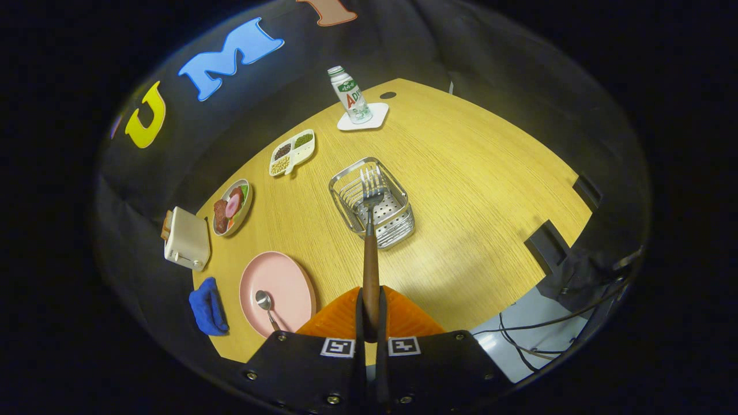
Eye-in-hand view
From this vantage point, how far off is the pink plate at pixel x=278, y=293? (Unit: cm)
~28.8 centimetres
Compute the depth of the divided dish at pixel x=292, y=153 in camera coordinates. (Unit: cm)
~45.2 centimetres
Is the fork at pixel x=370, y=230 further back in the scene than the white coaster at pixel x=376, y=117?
no
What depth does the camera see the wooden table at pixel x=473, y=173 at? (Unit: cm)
~29.1 centimetres
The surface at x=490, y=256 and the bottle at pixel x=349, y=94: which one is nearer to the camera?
the surface at x=490, y=256
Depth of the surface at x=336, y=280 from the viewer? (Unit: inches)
~10.9 inches
